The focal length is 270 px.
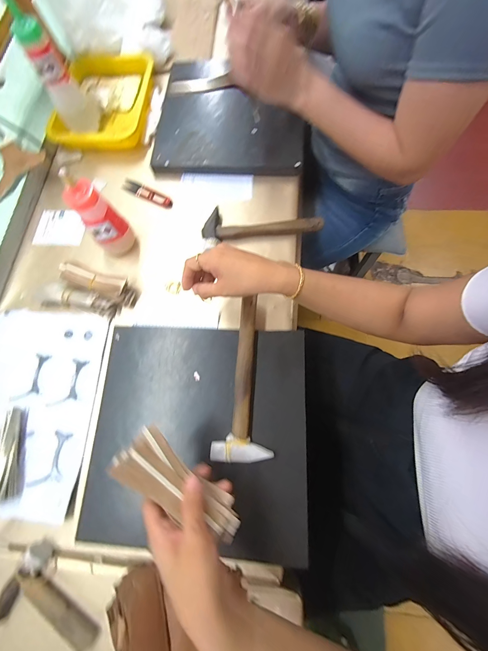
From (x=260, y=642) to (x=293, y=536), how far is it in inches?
4.67

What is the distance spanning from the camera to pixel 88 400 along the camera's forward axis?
16.73 inches

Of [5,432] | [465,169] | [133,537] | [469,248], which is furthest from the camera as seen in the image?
[465,169]

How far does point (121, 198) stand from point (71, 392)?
1.246ft

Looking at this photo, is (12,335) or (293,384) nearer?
(293,384)

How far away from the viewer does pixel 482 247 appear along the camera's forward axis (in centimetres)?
122.1

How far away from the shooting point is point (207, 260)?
0.337 meters

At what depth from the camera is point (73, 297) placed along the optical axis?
1.495 ft

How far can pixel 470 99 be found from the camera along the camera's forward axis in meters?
0.338

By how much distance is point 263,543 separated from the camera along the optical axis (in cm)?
34.5

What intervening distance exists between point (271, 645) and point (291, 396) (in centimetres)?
25.0

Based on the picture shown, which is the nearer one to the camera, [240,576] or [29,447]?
[240,576]

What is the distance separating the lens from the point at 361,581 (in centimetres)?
44.5

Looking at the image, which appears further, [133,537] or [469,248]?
[469,248]

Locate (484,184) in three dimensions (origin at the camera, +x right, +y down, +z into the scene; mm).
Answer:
(1289, -755, 1456)

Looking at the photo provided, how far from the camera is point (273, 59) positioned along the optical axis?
0.374 meters

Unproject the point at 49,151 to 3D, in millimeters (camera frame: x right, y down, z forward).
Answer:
(-412, -367, 574)

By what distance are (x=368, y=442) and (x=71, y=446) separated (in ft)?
1.498

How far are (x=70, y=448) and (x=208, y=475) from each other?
0.793ft

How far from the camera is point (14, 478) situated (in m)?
0.395

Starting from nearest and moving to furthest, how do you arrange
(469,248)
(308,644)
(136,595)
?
(308,644), (136,595), (469,248)

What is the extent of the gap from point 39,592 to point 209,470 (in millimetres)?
280

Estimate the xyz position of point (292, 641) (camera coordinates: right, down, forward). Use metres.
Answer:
(0.045, 0.294, 0.252)
